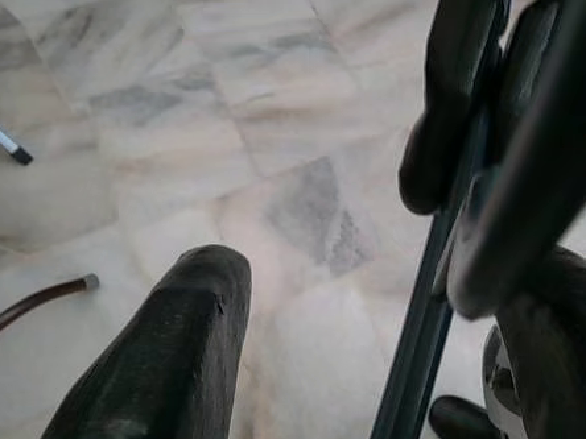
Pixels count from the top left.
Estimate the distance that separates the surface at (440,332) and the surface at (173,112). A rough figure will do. 1.10 m
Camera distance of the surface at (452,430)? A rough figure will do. 0.75 m
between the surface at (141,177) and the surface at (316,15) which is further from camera the surface at (316,15)
